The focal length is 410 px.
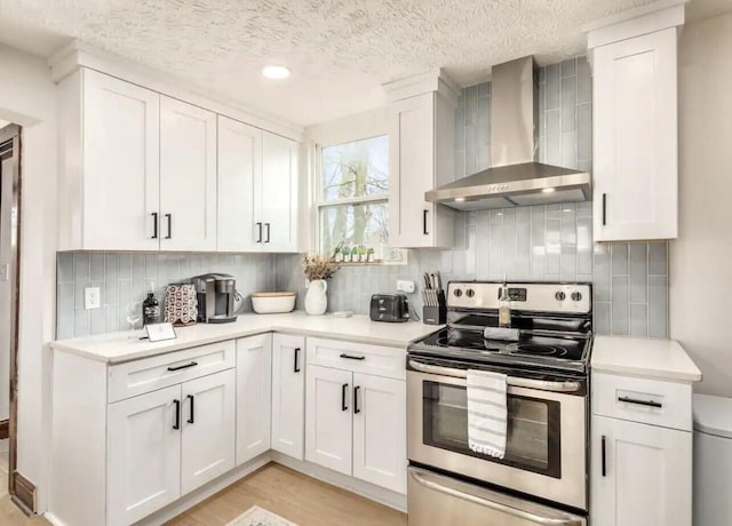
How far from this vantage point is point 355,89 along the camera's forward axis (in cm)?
264

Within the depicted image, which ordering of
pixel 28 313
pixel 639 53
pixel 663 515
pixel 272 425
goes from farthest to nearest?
pixel 272 425
pixel 28 313
pixel 639 53
pixel 663 515

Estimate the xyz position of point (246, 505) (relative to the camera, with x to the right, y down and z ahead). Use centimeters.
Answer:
(-66, 133, 225)

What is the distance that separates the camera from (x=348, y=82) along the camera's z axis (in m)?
2.53

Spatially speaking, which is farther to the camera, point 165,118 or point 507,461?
point 165,118

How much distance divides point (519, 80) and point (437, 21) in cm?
66

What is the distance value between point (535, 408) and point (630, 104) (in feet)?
4.67

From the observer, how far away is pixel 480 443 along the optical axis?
5.77ft

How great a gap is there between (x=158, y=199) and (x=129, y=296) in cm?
66

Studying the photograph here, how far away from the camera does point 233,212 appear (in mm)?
2816

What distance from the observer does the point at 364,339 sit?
2221 mm

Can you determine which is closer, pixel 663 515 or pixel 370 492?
pixel 663 515

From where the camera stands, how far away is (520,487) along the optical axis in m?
1.72

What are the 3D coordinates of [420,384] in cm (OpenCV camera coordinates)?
(26, 59, 199)

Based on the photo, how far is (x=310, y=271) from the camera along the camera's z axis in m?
3.17

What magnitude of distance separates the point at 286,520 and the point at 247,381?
2.55 ft

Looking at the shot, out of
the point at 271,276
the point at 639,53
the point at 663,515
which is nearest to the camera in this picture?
the point at 663,515

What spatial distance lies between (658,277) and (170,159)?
272cm

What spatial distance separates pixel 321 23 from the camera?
73.5 inches

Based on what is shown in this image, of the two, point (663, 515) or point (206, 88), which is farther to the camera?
point (206, 88)

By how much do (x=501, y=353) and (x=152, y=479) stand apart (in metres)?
1.78

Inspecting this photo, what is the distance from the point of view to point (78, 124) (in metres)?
2.04

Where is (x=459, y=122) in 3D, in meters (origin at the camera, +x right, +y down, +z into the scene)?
(0.61, -0.91, 2.67)
